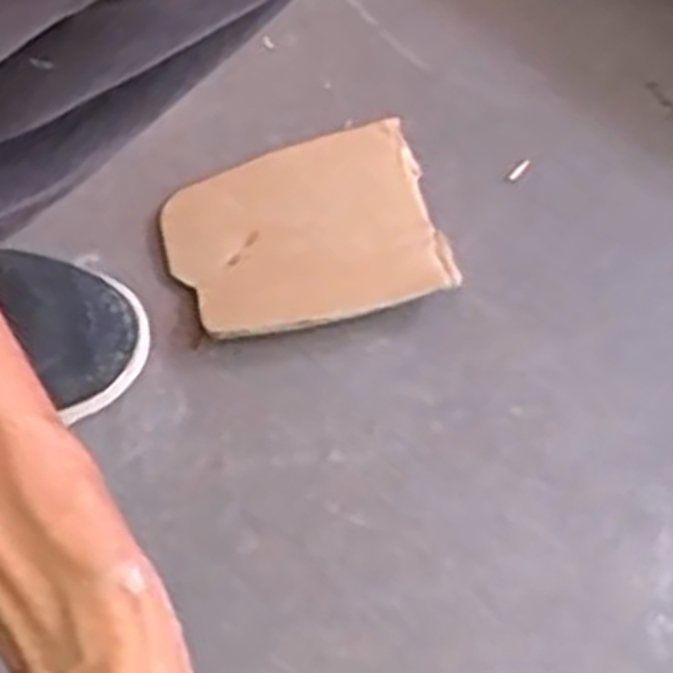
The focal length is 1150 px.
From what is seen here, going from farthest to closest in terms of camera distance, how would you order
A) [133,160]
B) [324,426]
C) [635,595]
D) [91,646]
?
[133,160] → [324,426] → [635,595] → [91,646]

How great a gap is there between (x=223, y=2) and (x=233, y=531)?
0.269 metres

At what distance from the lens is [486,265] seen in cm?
59.5

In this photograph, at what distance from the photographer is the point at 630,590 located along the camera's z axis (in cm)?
51.4

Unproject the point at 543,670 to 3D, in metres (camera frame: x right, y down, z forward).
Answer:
(0.087, 0.140, 0.502)

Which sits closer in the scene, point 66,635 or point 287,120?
point 66,635

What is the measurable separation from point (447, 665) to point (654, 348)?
7.26 inches

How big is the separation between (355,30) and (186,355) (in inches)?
9.03

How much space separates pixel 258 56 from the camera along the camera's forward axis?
66.5 centimetres

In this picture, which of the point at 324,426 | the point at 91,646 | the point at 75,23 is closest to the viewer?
the point at 91,646

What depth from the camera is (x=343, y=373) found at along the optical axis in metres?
0.574

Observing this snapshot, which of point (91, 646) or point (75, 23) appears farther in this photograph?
point (75, 23)

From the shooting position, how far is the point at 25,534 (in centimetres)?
29.4

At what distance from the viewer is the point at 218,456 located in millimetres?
563

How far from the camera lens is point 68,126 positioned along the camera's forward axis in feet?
1.367

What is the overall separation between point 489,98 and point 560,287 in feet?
0.408

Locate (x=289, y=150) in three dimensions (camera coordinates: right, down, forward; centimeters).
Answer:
(-2.6, -10.3, 62.8)

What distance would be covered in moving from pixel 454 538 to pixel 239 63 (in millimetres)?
306

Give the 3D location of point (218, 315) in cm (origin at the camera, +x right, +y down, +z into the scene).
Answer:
(-5.9, -1.1, 57.8)

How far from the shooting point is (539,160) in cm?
62.2

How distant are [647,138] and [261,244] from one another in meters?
0.224

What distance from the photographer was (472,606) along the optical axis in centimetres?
51.7

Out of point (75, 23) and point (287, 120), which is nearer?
point (75, 23)
